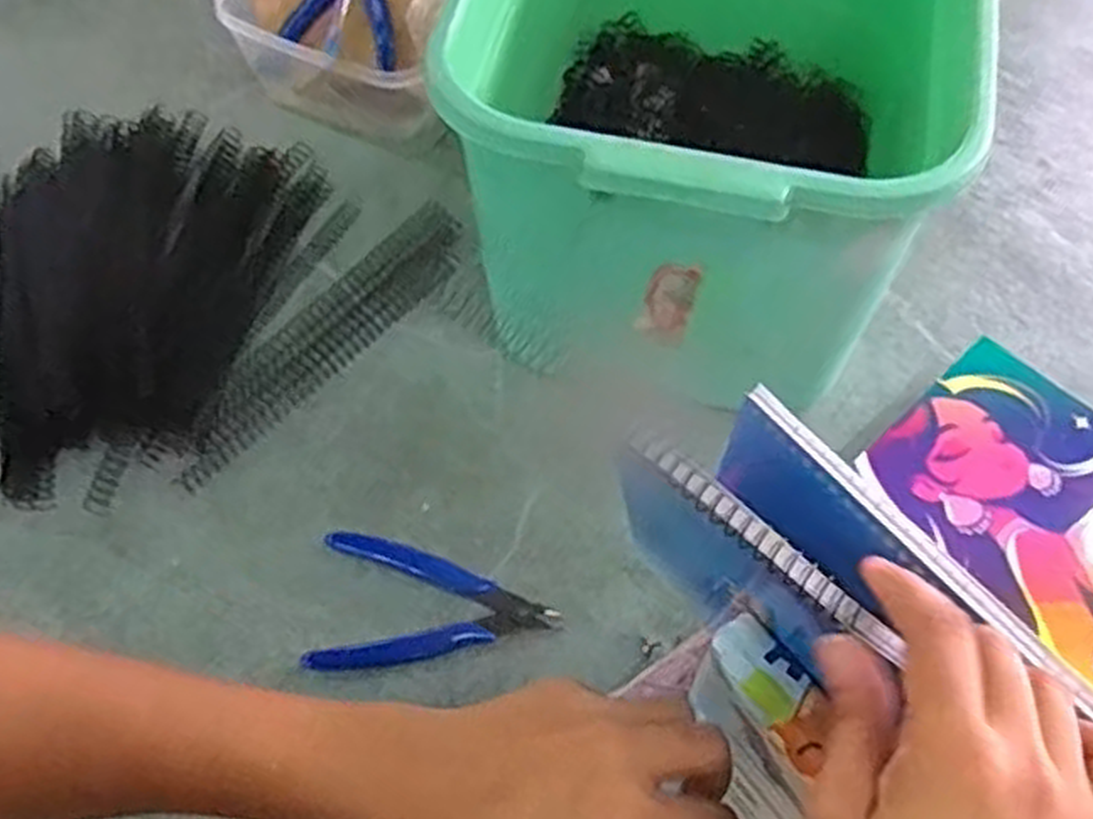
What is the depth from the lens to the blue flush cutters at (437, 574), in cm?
47.7
